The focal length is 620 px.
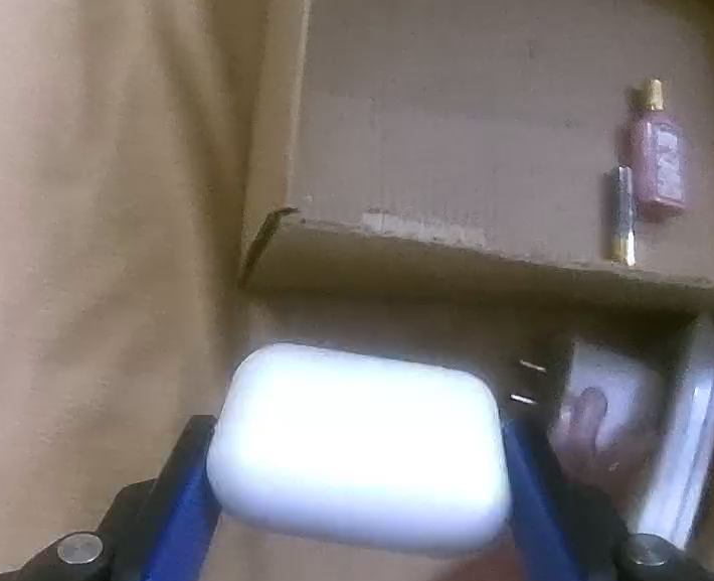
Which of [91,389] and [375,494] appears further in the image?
[91,389]

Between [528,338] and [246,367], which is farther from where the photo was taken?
[528,338]

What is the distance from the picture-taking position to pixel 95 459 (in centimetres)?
17.4

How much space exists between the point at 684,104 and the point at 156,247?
0.243 m

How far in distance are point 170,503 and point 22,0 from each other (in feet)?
0.648

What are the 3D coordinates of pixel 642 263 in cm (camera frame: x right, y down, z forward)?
(11.8, -1.0, 23.8)

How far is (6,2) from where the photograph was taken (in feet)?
0.616

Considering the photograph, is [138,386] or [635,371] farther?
[635,371]

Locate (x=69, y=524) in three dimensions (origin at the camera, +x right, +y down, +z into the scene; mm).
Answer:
(-89, 73, 168)

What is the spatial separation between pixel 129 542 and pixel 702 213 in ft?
0.874

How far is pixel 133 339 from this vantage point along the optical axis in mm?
183

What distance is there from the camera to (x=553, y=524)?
0.085 meters

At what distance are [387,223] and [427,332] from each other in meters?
0.040

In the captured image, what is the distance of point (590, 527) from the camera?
84mm

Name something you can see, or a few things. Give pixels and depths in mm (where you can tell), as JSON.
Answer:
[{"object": "white rounded case", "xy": [361, 448], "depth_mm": 100}, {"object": "white charger plug", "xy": [602, 398], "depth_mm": 196}, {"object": "cardboard box", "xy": [291, 106]}, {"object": "pink bottle", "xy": [660, 156], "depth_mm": 232}, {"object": "battery", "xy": [622, 216], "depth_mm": 232}]

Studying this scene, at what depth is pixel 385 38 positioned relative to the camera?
0.223 meters

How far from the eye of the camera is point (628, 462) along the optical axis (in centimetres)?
19.3

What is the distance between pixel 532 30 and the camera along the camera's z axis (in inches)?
9.50
